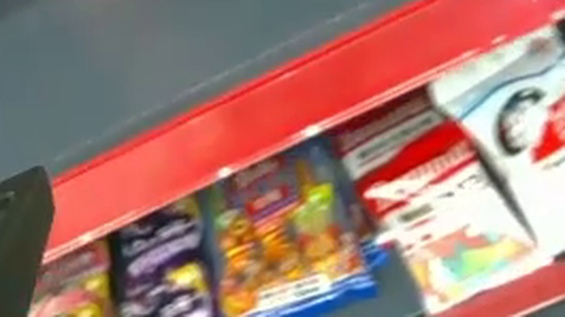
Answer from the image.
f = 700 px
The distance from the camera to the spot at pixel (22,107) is 39 centimetres.
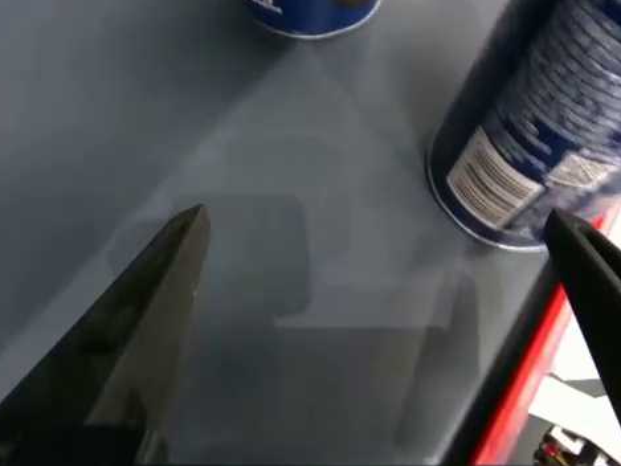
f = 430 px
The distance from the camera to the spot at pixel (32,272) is 16 centimetres.
